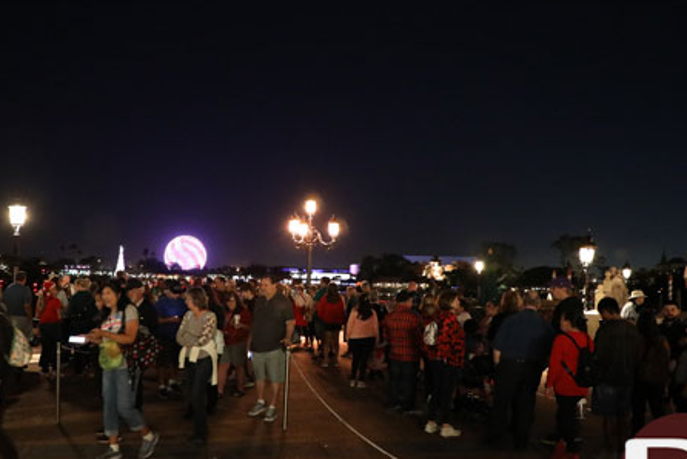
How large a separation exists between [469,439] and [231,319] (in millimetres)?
4327

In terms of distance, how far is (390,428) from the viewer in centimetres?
898

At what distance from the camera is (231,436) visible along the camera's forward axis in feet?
26.8

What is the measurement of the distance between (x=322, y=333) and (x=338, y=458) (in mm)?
8082

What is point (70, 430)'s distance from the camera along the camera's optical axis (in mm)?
8229

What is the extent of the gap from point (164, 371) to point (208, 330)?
166 inches

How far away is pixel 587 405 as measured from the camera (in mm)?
11305

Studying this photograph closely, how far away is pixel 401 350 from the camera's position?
9.98m

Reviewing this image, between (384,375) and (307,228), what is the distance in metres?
8.56

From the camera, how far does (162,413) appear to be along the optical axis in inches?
374

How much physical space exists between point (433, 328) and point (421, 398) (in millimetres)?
3175

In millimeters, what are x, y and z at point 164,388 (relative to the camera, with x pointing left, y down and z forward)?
(3044, 2711, 10945)

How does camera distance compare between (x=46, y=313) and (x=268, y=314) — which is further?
(x=46, y=313)

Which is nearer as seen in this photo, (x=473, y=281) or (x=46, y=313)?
(x=46, y=313)

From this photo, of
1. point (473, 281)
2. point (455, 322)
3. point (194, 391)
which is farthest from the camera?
point (473, 281)

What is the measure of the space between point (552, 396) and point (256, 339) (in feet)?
19.9

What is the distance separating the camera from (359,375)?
13.5m

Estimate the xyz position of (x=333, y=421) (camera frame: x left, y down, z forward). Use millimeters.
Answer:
(145, 2741, 9357)

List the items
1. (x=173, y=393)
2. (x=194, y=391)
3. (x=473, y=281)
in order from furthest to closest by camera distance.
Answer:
(x=473, y=281) > (x=173, y=393) > (x=194, y=391)

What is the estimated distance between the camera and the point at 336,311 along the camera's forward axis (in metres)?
14.7

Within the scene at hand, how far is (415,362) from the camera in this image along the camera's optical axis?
1009cm

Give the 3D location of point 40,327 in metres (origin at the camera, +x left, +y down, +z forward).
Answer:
(6.09, 1.97, 12.83)

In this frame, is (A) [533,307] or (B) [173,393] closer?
(A) [533,307]
